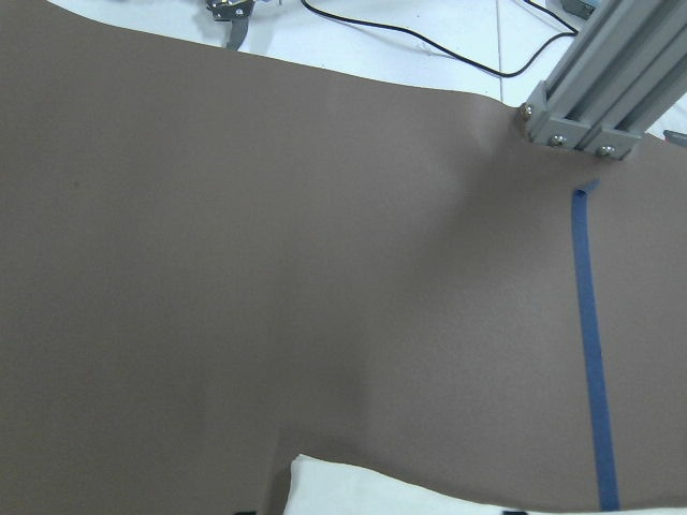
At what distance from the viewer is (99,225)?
0.806ft

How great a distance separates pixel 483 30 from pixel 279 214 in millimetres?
393

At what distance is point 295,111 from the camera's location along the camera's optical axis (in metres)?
0.299

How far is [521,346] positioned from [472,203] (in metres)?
0.086

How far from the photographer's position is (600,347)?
262mm

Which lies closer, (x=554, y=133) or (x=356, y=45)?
(x=554, y=133)

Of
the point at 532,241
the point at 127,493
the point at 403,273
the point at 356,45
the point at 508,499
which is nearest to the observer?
the point at 127,493

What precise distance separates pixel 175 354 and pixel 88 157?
0.119 m

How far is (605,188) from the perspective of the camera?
0.313 meters

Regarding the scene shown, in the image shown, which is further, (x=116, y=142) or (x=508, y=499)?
(x=116, y=142)

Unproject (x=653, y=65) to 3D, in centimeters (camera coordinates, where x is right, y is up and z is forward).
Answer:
(15.8, 10.0, 25.4)

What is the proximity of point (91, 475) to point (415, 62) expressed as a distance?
0.438m

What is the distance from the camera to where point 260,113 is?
0.965 ft

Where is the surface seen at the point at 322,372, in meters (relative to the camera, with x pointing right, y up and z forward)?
(-0.010, -0.052, 0.231)

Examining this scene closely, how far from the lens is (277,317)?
0.240m

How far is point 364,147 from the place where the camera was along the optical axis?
29.5cm

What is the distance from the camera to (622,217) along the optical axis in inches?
12.00

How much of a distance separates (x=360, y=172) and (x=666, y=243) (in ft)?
0.626

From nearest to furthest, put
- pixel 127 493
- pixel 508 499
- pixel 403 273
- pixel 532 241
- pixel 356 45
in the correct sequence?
1. pixel 127 493
2. pixel 508 499
3. pixel 403 273
4. pixel 532 241
5. pixel 356 45

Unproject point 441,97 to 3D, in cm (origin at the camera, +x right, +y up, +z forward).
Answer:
(6.3, 10.6, 32.3)

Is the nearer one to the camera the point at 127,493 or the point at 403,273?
the point at 127,493

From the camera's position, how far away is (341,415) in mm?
224

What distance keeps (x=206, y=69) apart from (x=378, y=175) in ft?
0.405
